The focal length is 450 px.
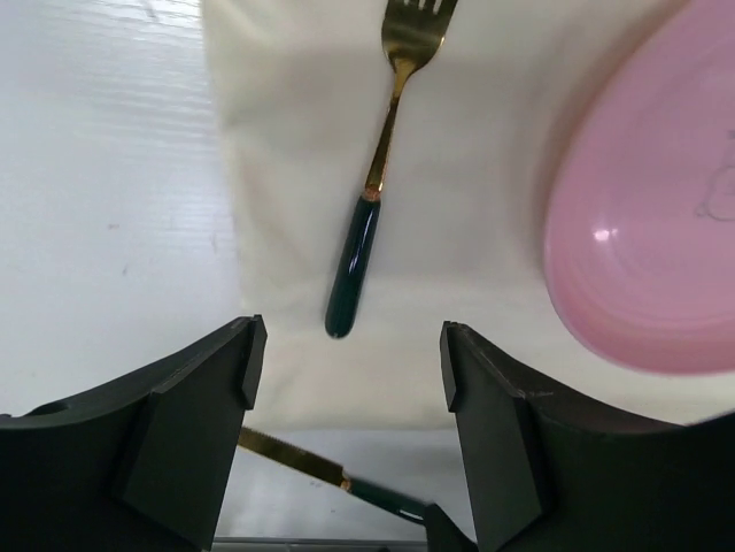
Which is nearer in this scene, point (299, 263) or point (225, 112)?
point (225, 112)

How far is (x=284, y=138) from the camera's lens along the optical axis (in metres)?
0.189

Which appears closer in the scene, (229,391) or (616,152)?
(229,391)

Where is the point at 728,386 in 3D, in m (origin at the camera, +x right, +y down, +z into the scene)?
(0.226, 0.067, 0.279)

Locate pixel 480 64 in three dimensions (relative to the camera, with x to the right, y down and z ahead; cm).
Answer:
(4.4, -8.3, 17.3)

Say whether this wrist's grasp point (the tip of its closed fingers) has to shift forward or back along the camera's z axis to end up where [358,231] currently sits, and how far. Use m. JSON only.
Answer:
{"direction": "forward", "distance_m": 0.062}

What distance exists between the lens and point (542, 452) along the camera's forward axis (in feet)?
0.223

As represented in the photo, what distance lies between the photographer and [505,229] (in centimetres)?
21.4

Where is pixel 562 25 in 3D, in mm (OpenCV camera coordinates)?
(72, -94, 166)

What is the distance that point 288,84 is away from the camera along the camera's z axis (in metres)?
0.176

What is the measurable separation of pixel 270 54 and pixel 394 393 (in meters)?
0.197

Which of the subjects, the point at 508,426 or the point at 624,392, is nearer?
the point at 508,426

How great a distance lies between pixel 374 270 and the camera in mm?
227

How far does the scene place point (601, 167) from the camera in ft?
0.641

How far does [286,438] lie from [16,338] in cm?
17.0

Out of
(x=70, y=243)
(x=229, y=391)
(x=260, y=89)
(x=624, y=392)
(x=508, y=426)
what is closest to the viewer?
(x=508, y=426)

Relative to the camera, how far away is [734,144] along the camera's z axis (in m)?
0.191

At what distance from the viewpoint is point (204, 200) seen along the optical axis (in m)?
0.205

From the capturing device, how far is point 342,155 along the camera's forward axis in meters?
0.193

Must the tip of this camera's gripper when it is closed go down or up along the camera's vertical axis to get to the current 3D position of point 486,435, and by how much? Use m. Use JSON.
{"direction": "down", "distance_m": 0.018}

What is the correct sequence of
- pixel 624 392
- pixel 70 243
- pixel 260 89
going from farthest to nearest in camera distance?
pixel 624 392 → pixel 70 243 → pixel 260 89

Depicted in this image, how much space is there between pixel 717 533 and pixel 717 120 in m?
0.206

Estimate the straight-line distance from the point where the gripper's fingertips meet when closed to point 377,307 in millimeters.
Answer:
91

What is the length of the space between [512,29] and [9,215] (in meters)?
0.233

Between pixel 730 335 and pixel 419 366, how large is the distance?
17.2 centimetres

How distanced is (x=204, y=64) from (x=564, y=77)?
14.0 centimetres

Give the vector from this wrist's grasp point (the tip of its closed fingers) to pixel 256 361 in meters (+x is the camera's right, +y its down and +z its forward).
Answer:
(-0.032, 0.012, 0.007)
